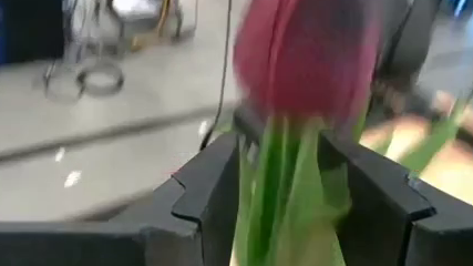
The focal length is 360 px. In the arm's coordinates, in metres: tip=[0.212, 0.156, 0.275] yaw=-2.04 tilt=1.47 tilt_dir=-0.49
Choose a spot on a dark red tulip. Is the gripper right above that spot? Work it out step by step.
Dark red tulip: at (302, 41)
Going straight down, the gripper lands at: (277, 151)
Error right in the picture ≈ 0.000 m
Error up in the picture ≈ 0.011 m
Picture right, in the arm's axes = (cos(yaw), sin(yaw)) = (cos(-2.04), sin(-2.04)) = (-0.452, -0.892)
Picture up, in the arm's axes = (-sin(yaw), cos(yaw)) = (0.892, -0.452)
Move = error right * picture right + error up * picture up = 0.000 * (-0.452, -0.892) + 0.011 * (0.892, -0.452) = (0.010, -0.005) m
Target = tip + move = (0.212, 0.156) + (0.010, -0.005) = (0.222, 0.151) m
Length of the move = sqrt(0.010^2 + (-0.005)^2) = 0.011 m
Lined up (within 0.02 m)? 0.011 < 0.02, so yes
